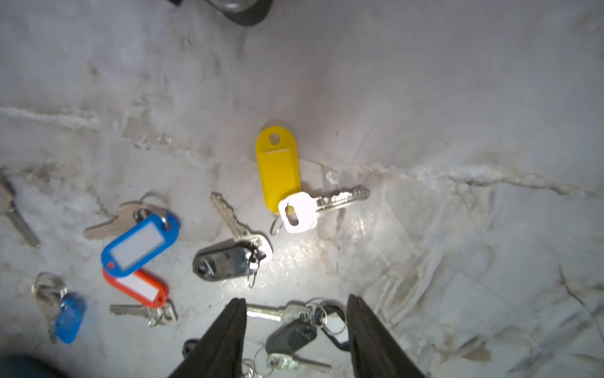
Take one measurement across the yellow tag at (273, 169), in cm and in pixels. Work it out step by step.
True size ≈ 2.2 cm
Endpoints: (259, 172), (298, 166)
Size in the image = √((298 − 259)² + (172 − 166)²) = 39 px
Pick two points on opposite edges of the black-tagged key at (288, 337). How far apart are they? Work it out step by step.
True size ≈ 2.2 cm
Endpoints: (282, 327), (297, 350)
Size in the image = √((297 − 282)² + (350 − 327)²) = 27 px
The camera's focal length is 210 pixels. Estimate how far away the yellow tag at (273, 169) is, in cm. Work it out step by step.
Distance = focal length × true size / size in the image = 210 × 2.2 / 39 = 11.8 cm
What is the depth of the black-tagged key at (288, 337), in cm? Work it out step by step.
Distance = focal length × true size / size in the image = 210 × 2.2 / 27 = 17.1 cm
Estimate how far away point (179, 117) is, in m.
0.12
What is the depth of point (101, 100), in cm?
11.4
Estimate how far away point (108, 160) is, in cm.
12.5
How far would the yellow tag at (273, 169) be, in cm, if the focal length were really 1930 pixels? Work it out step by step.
Distance = focal length × true size / size in the image = 1930 × 2.2 / 39 = 108.9 cm
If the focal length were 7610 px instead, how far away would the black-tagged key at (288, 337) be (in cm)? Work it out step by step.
Distance = focal length × true size / size in the image = 7610 × 2.2 / 27 = 620.1 cm
